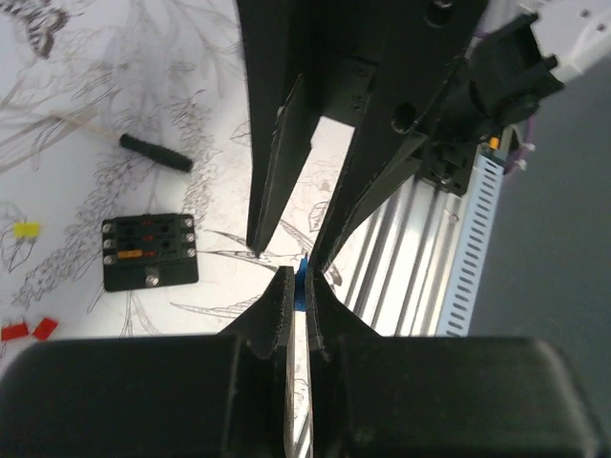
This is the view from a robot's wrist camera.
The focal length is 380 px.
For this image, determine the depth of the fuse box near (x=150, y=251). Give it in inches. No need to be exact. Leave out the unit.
14
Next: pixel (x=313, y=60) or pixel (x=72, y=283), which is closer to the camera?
pixel (x=313, y=60)
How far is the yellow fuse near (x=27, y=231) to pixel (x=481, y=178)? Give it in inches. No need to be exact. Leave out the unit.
20
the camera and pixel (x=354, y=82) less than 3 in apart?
No.
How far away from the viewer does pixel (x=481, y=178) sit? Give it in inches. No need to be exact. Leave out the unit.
19
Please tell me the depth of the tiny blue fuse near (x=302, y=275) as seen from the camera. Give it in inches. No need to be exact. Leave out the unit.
5
